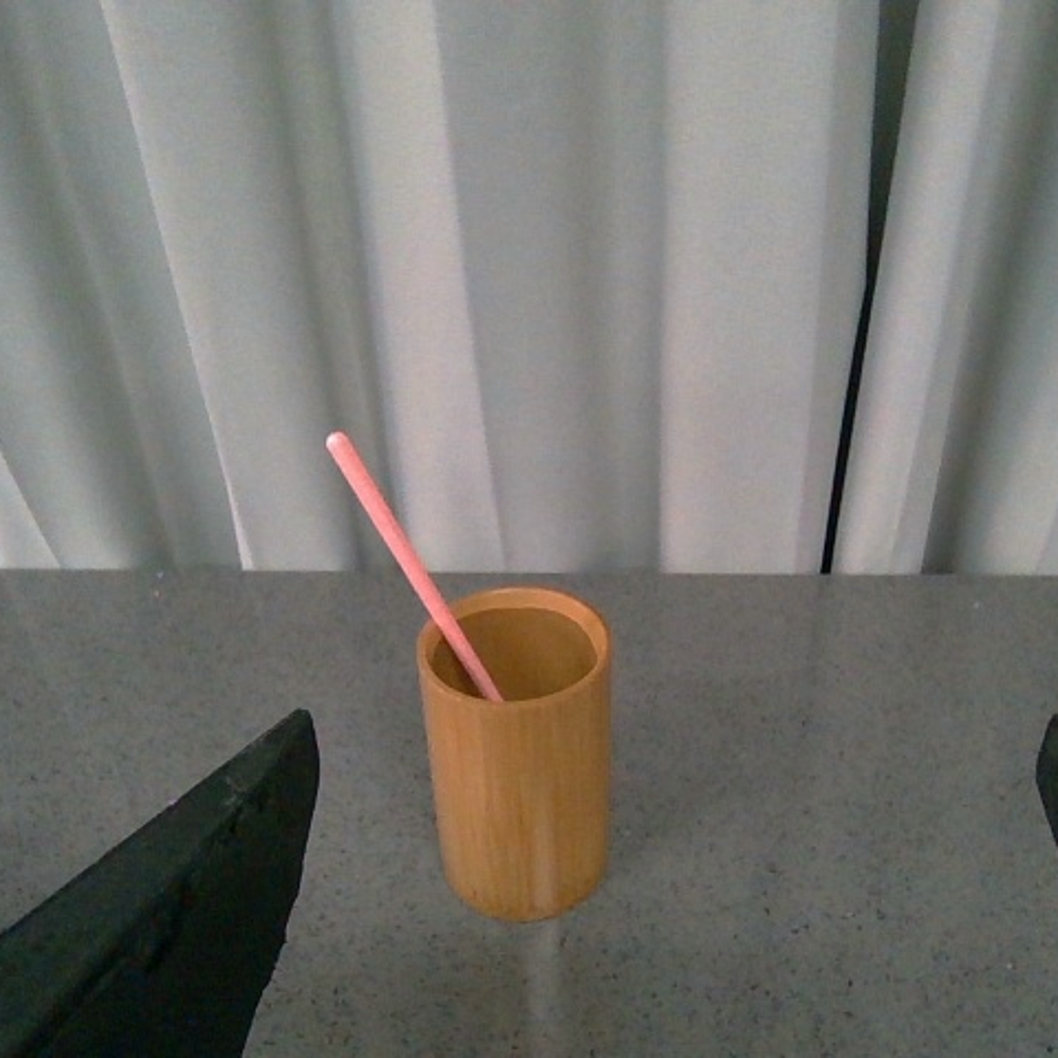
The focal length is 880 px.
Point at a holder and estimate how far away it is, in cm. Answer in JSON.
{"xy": [519, 750], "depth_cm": 33.5}
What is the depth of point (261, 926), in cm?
8.6
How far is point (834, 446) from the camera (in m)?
0.607
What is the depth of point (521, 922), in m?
0.390
